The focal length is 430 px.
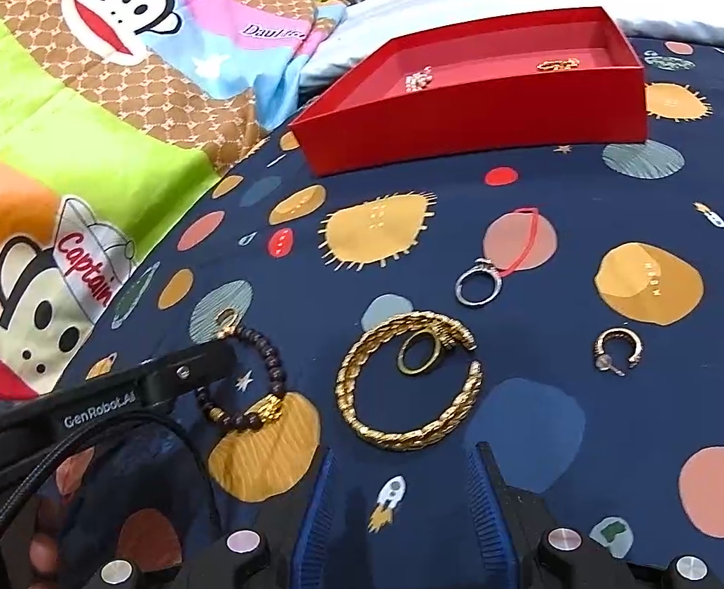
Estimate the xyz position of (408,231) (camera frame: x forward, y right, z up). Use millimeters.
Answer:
(232, 25, 34)

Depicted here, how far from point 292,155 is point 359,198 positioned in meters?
0.155

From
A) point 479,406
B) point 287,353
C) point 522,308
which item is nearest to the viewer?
point 479,406

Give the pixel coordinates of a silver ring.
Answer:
(477, 284)

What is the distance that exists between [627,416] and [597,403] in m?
0.012

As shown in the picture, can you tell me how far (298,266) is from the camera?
25.3 centimetres

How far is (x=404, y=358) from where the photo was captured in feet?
0.573

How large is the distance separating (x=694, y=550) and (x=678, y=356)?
0.229ft

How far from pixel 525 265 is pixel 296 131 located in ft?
0.657

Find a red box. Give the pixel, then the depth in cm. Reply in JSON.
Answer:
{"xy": [470, 112], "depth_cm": 24.6}

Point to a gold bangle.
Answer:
(407, 382)

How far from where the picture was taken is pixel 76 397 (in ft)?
0.374

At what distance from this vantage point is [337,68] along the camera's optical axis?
519mm

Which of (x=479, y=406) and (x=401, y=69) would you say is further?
(x=401, y=69)

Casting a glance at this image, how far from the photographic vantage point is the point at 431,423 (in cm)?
14.8

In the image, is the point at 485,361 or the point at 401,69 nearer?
the point at 485,361

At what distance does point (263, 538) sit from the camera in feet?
0.245

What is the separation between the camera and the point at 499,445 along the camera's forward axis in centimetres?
13.2

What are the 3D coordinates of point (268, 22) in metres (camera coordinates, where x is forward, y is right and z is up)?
(0.644, -0.173, 0.481)

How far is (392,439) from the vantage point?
14.6 centimetres
